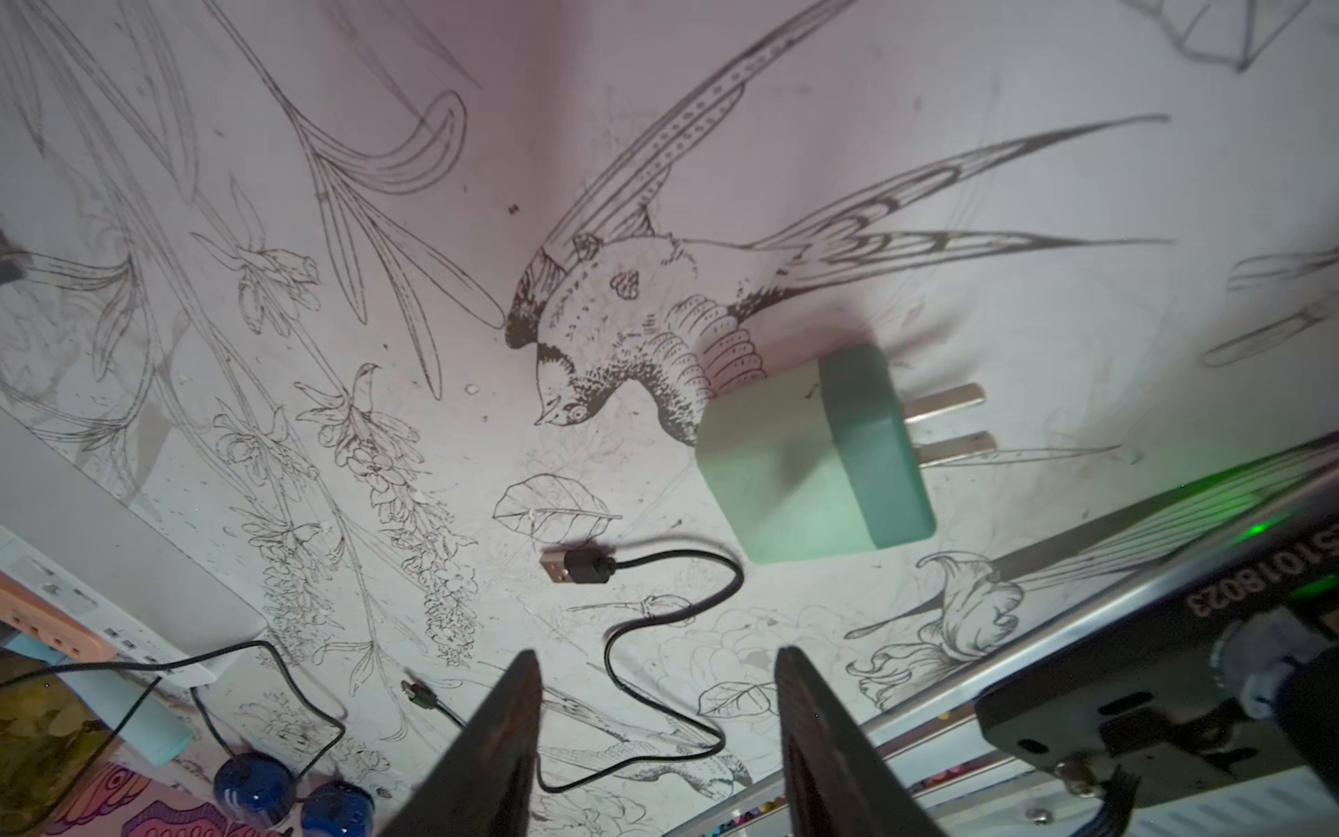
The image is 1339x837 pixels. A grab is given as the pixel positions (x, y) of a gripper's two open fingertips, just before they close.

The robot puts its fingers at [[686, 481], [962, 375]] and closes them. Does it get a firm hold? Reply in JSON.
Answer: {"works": true}

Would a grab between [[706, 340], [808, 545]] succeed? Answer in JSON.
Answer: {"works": true}

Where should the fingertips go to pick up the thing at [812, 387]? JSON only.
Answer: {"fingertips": [[665, 364], [952, 506]]}

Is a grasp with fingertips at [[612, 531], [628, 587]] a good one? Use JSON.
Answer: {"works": true}

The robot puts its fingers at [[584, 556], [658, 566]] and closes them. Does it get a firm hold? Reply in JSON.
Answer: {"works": false, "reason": "too_narrow"}

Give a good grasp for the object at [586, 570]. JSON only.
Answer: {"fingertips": [[567, 506], [632, 605]]}

